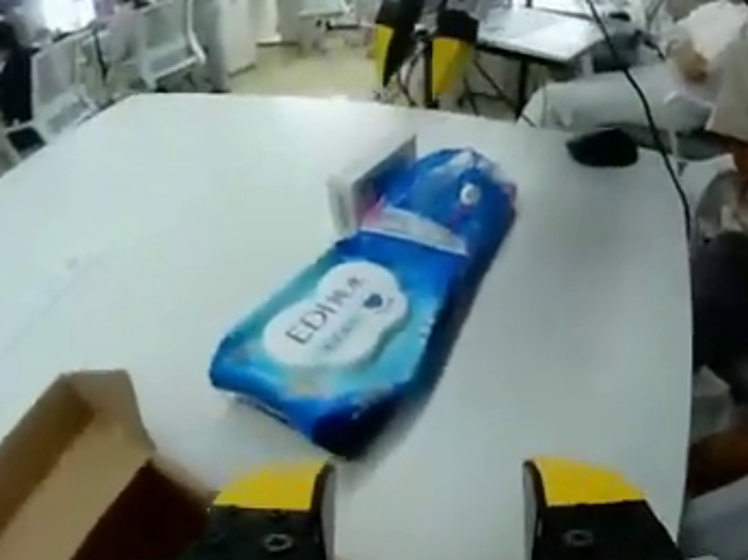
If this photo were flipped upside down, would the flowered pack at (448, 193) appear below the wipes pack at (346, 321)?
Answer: yes
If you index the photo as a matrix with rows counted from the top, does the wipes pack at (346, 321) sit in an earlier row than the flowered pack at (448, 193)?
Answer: no
